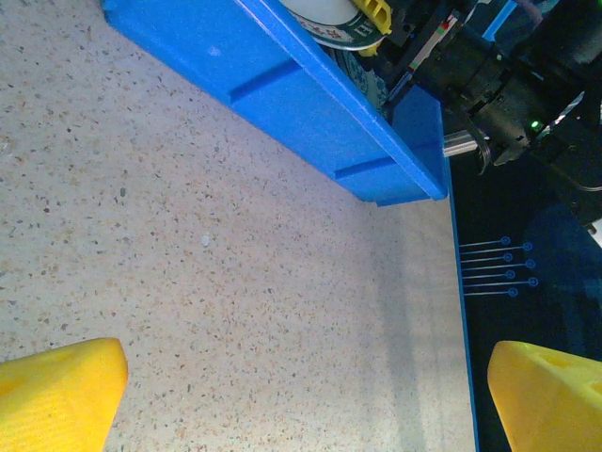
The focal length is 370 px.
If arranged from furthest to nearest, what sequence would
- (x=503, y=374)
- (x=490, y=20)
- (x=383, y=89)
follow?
(x=490, y=20) > (x=383, y=89) > (x=503, y=374)

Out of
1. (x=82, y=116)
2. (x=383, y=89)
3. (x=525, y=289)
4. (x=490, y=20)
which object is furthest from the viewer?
(x=525, y=289)

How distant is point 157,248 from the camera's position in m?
0.223

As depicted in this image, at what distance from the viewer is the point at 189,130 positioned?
25.8 centimetres

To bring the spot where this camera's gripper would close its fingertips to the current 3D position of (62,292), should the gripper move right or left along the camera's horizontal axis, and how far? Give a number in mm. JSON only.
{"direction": "left", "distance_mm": 118}

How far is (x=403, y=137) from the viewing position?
0.460 m

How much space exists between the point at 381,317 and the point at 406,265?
0.123 m

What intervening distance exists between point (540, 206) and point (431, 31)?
65.2 centimetres

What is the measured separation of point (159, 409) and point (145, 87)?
196 millimetres

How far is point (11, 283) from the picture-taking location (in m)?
0.162

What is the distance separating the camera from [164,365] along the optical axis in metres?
0.213

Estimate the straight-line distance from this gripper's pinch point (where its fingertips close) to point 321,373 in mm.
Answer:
260

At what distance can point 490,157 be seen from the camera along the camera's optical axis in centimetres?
32.9

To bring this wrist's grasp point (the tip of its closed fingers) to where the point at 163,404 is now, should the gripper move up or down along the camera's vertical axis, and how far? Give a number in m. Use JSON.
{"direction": "down", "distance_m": 0.069}

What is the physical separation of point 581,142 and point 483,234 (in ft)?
1.975

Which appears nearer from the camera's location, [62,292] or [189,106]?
[62,292]

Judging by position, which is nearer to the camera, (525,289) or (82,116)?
(82,116)

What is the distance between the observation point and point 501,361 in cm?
8.7

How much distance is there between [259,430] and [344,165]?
0.801 feet

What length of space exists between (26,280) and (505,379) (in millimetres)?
193

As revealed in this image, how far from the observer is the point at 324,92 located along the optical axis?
255mm

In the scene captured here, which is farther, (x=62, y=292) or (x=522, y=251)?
(x=522, y=251)

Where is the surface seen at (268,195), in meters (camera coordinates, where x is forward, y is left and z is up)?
(0.315, 0.028, 0.026)

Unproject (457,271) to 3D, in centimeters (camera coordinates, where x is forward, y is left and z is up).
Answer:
(77.5, -33.3, -9.8)

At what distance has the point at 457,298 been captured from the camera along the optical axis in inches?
28.71

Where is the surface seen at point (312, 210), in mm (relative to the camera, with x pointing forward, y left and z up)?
(365, -12, 15)

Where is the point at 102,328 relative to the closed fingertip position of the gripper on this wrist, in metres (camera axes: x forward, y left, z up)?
(0.097, 0.105, -0.019)
